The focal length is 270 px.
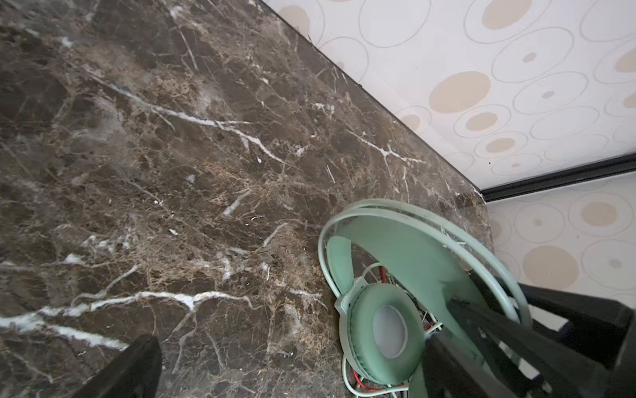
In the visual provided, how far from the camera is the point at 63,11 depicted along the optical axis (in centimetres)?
19.9

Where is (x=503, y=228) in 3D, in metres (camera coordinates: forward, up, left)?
(0.847, -0.080, -0.534)

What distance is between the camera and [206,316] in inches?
8.94

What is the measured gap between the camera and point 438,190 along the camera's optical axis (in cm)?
62.6

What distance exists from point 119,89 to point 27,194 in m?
0.104

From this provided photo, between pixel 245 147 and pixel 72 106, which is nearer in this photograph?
pixel 72 106

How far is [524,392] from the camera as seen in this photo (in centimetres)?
19.3

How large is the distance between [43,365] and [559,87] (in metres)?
0.782

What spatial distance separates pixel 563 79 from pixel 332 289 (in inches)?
21.62

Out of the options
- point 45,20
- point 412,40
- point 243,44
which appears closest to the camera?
point 45,20

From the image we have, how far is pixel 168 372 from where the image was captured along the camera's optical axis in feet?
0.648

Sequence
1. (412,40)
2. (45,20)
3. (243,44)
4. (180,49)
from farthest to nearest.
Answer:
(412,40)
(243,44)
(180,49)
(45,20)

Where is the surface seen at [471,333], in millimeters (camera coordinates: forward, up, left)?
(210, -92, -111)

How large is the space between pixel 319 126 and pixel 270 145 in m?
0.101

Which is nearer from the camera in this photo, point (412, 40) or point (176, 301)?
point (176, 301)

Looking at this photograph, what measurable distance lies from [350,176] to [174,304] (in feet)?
0.943

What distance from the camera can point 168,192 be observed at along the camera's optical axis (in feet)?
0.743

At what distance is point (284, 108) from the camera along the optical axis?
35.2 centimetres

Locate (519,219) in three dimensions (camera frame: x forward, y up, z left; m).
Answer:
(0.826, -0.054, -0.563)

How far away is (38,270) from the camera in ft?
0.520

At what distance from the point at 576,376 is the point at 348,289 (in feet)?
0.634

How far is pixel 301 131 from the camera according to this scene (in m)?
0.363

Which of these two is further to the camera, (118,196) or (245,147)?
(245,147)
